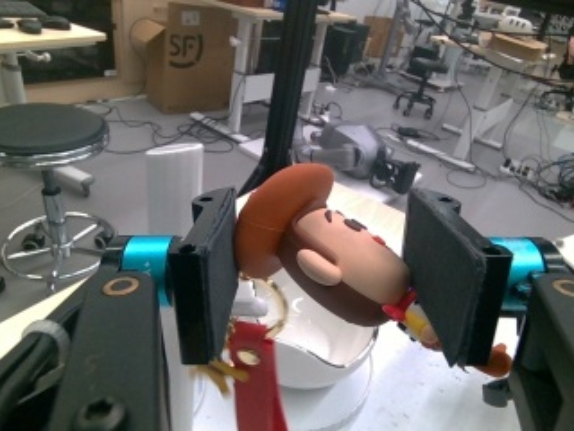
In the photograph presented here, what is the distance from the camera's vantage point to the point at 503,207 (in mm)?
2269

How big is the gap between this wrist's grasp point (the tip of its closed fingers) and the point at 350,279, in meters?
0.018

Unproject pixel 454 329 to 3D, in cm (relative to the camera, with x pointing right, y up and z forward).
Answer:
(3.5, -2.4, 8.1)

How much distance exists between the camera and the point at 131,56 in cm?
241.2

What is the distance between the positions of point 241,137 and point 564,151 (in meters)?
2.788

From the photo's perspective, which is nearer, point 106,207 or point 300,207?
point 300,207

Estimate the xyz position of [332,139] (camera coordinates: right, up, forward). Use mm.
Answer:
(240, 401, 2042)

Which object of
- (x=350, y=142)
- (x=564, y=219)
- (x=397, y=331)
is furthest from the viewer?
(x=564, y=219)

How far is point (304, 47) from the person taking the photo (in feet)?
4.145

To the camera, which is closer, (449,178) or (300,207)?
(300,207)

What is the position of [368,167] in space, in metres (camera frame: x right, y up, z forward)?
(0.418, 0.245, 1.995)

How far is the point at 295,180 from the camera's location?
11.1cm

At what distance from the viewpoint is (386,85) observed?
387.7 cm

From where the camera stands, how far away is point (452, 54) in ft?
11.651

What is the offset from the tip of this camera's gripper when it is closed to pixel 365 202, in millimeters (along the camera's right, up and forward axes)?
(129, 30, 581)

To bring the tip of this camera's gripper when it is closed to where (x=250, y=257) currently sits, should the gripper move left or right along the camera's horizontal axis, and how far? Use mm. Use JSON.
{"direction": "left", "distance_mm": 20}

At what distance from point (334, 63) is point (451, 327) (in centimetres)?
394.6

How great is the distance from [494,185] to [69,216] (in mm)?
2417

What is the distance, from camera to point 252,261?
0.107 m

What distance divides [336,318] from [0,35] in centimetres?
129.1

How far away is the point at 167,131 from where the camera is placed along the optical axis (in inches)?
87.85

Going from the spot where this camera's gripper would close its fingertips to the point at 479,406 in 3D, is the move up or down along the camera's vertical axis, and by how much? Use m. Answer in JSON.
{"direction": "down", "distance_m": 0.175}

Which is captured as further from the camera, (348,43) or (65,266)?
(348,43)

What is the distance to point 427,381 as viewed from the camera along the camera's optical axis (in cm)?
38.2

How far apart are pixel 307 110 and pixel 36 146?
218.9cm

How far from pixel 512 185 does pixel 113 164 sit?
2.430 metres

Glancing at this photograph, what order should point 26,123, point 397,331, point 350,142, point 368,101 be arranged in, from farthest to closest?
point 368,101, point 350,142, point 26,123, point 397,331
